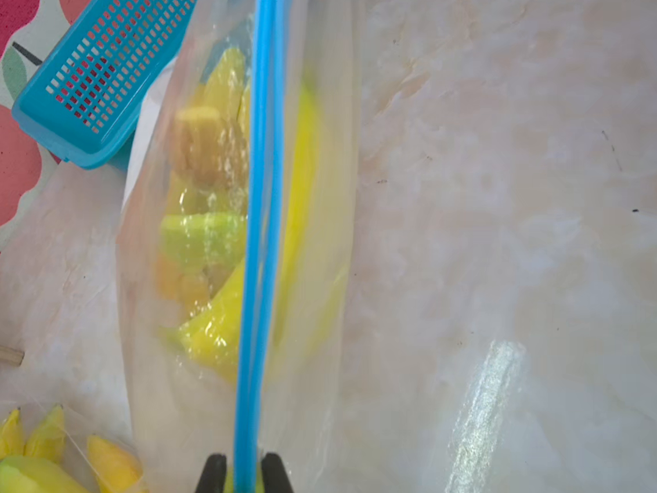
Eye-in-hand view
### Tell me how far it is between point (x=471, y=3) and point (x=80, y=182). Report lengths in cm.
47.4

### distance camera point (x=471, y=3)
Report lengths in cm.
37.4

### distance from camera to point (x=80, y=182) (cm)?
46.9

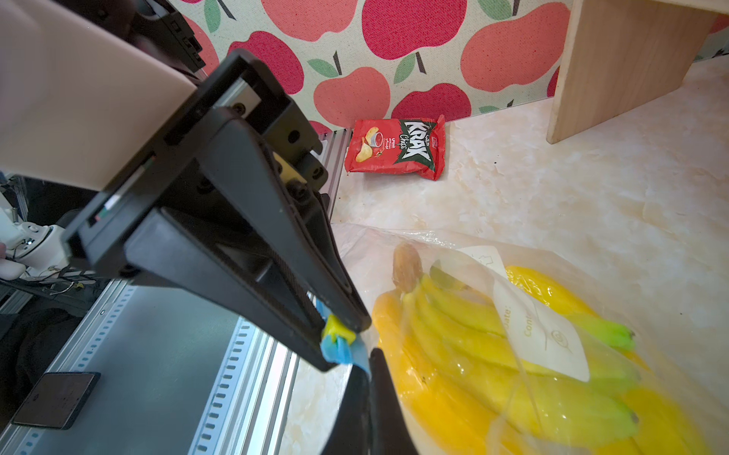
### Tell me how far it is between point (x=89, y=326) and point (x=591, y=305). Report lengths in cm.
90.7

### distance camera point (x=89, y=326)
Report lengths in cm.
55.7

### distance from camera to point (x=174, y=129) (cm)?
9.3

